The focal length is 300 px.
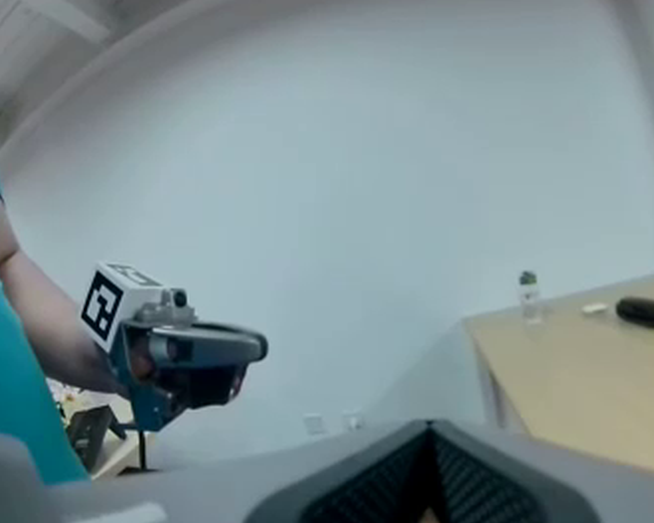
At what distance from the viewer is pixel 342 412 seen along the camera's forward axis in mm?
1252

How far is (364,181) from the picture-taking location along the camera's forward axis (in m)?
1.19

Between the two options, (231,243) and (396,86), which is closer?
(396,86)

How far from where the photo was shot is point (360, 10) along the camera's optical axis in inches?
46.43

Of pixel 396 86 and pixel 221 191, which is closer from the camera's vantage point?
pixel 396 86

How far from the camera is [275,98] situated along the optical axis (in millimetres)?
1297

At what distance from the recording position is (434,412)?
113.4 centimetres

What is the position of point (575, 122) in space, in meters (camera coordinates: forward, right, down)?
(0.916, 0.986, -0.626)

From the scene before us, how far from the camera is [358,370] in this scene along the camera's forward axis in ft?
4.01

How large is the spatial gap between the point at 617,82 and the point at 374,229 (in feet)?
4.35

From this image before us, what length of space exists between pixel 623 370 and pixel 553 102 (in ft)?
3.74

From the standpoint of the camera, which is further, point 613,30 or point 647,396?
point 613,30

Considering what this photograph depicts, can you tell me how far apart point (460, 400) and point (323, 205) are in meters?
1.00

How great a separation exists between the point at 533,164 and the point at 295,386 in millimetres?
1394

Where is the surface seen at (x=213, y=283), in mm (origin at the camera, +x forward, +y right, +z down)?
(1402, -514, 93)

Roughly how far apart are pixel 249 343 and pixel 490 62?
138.4 cm

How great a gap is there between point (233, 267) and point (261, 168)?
1.440 ft

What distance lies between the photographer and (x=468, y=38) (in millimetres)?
1042

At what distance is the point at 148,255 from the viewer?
4.970 ft

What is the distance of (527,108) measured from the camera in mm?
979

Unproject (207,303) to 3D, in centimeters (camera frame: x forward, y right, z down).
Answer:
(141.6, -55.1, 18.3)
